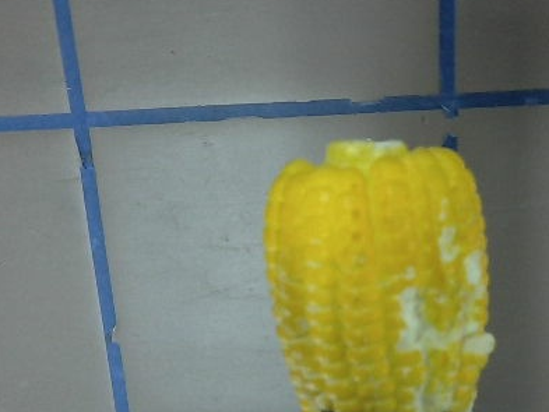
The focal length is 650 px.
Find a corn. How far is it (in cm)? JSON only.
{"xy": [375, 231], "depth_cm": 13.2}
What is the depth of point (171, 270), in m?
0.446
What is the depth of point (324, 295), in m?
0.135
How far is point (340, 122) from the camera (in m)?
0.417
